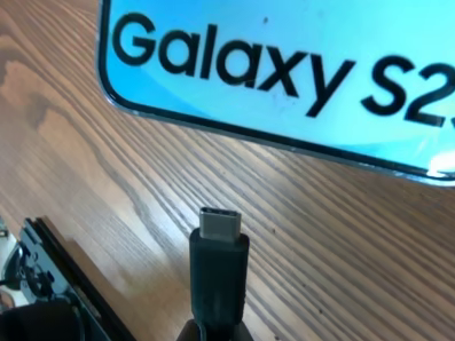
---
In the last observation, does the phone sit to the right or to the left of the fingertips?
Right
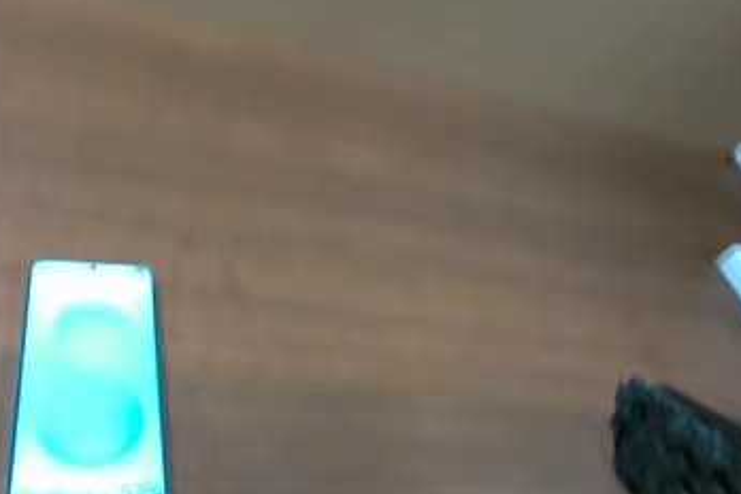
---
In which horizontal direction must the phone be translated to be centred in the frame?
Right
